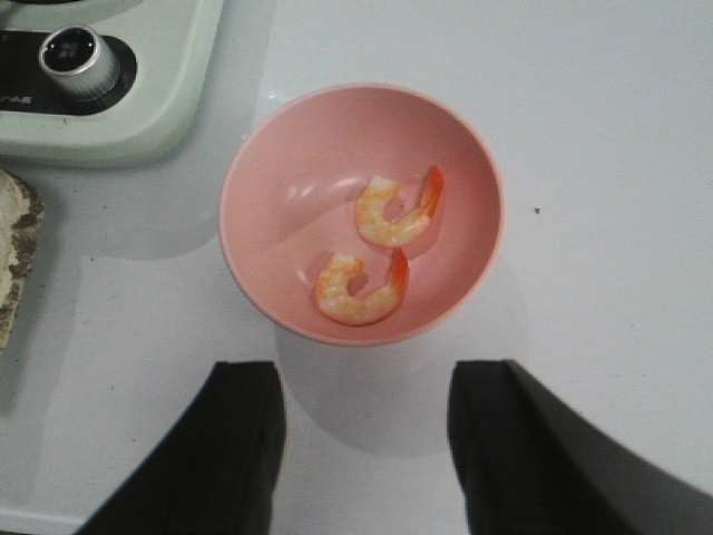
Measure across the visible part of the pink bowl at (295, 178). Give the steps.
Physical span ≈ 13.2 cm
Edge pixels: (218, 215), (502, 215)
Apparent span = 502 - 218 = 284 px
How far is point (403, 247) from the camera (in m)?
0.299
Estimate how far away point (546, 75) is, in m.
0.347
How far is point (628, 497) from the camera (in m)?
0.070
